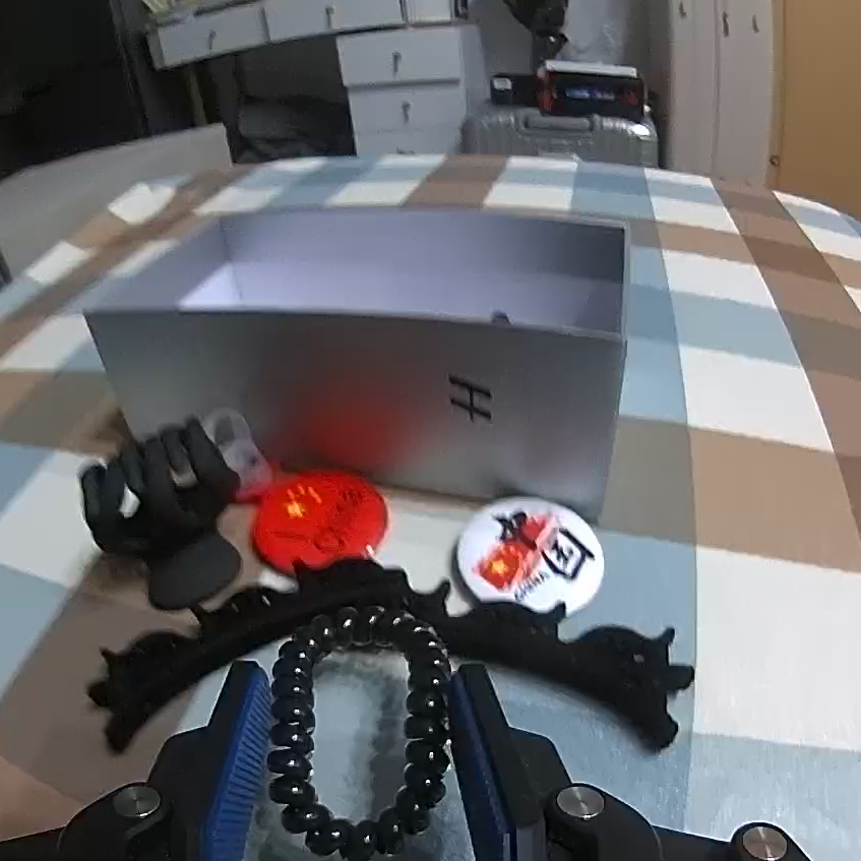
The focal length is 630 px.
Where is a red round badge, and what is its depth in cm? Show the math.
Position in the image: (312, 520)
Edges: (252, 533), (385, 504)
Span in the image = √((385 - 252)² + (533 - 504)²) = 136 px
Physical span ≈ 4.2 cm
Depth = focal length · physical span / span in the image = 630 · 4.2 / 136 = 19.5 cm
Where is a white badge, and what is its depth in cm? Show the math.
Position in the image: (533, 552)
Edges: (458, 540), (603, 568)
Span in the image = √((603 - 458)² + (568 - 540)²) = 148 px
Physical span ≈ 4.3 cm
Depth = focal length · physical span / span in the image = 630 · 4.3 / 148 = 18.3 cm
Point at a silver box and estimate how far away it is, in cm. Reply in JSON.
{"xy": [436, 351], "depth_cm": 16.5}
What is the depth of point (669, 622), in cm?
15.6
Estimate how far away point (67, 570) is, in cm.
20.1
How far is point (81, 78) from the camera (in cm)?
155.2
